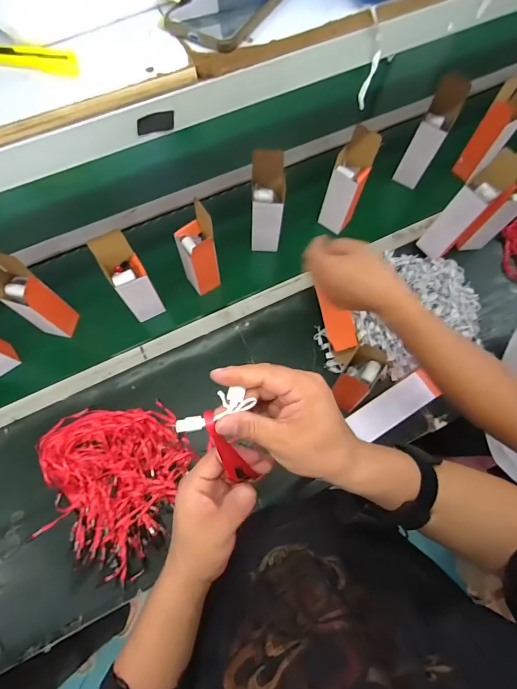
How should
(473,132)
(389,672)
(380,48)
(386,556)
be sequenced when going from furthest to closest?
1. (473,132)
2. (380,48)
3. (386,556)
4. (389,672)

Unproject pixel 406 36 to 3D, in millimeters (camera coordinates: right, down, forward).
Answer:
(165, -343, 410)

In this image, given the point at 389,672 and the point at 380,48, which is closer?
the point at 389,672

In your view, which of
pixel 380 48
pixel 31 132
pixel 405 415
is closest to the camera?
pixel 31 132

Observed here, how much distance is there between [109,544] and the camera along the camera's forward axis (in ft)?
2.232

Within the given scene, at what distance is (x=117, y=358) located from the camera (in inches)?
32.93

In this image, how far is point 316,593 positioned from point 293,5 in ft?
1.840

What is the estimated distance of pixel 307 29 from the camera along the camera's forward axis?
0.362 meters

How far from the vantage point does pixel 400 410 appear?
2.322 feet

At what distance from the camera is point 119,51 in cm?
33.9

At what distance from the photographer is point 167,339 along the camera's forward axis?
2.732ft

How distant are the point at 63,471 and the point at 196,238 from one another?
52.6cm

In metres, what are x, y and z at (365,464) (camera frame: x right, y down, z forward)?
(0.093, 0.105, 0.321)

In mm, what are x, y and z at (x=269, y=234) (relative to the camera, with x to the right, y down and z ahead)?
(26, -252, 844)

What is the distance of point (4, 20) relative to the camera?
1.062 feet

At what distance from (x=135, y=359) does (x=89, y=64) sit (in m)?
0.580

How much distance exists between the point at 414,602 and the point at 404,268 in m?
0.718

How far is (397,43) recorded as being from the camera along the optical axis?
416 mm

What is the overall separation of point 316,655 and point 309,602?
59 mm

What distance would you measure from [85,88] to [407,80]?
4.770 feet

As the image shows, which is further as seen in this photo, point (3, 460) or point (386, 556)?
point (3, 460)

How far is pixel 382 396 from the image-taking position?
72.3 cm

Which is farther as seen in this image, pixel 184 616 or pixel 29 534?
pixel 29 534
